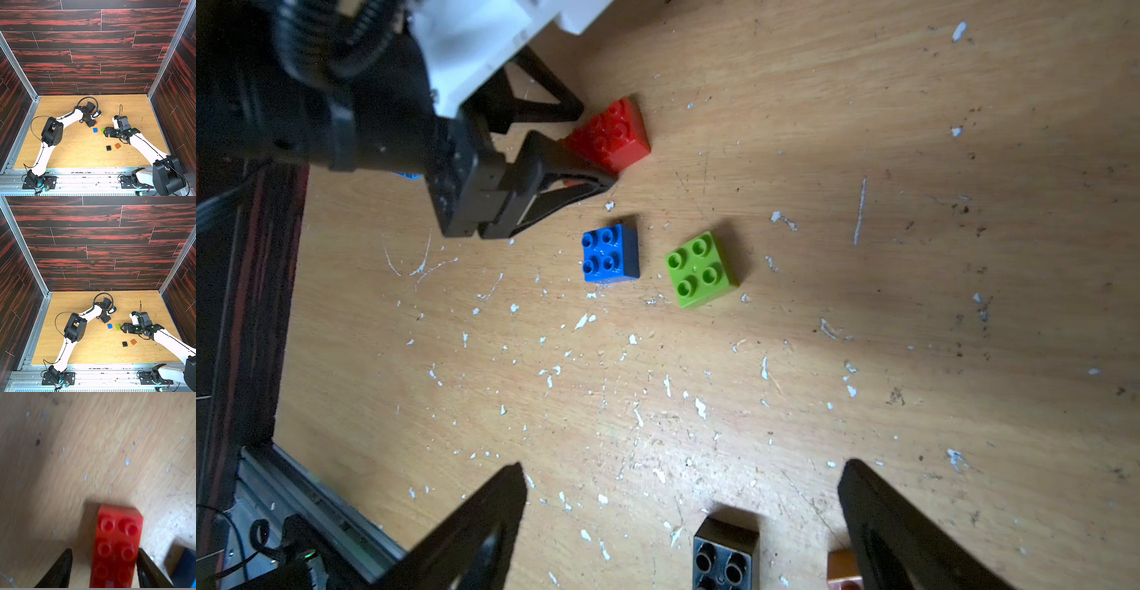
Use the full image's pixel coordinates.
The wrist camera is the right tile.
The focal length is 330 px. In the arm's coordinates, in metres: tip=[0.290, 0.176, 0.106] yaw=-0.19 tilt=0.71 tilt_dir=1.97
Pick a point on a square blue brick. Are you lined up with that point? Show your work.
Square blue brick: at (608, 255)
Spot straight below the gripper: (751, 408)
Error right in the picture ≈ -0.082 m
Error up in the picture ≈ 0.084 m
Picture right, in the arm's axes = (cos(yaw), sin(yaw)) = (cos(-0.19), sin(-0.19)) = (0.982, -0.189)
Picture up, in the arm's axes = (-sin(yaw), cos(yaw)) = (0.189, 0.982)
Move = error right * picture right + error up * picture up = -0.082 * (0.982, -0.189) + 0.084 * (0.189, 0.982) = (-0.065, 0.098) m
Goal = tip + move = (0.290, 0.176) + (-0.065, 0.098) = (0.225, 0.274) m
Distance to move = sqrt((-0.065)^2 + 0.098^2) = 0.118 m
Lined up (within 0.02 m)? 0.118 >= 0.02, so no
